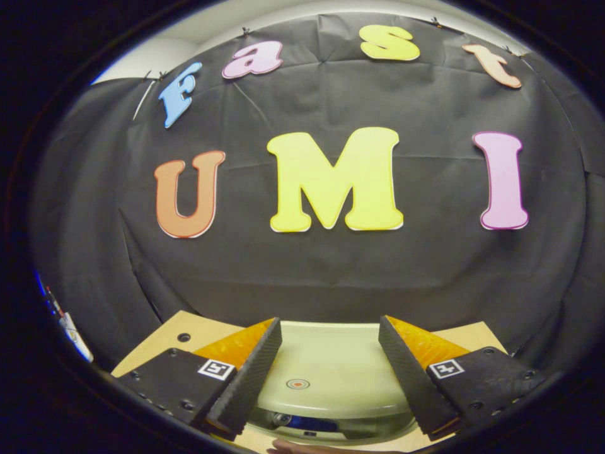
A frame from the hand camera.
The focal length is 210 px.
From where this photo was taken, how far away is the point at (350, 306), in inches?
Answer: 20.6 inches
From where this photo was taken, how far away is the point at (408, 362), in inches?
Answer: 2.8 inches
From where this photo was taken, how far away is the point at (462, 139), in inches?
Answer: 13.2 inches
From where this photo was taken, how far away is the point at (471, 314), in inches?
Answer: 16.3 inches
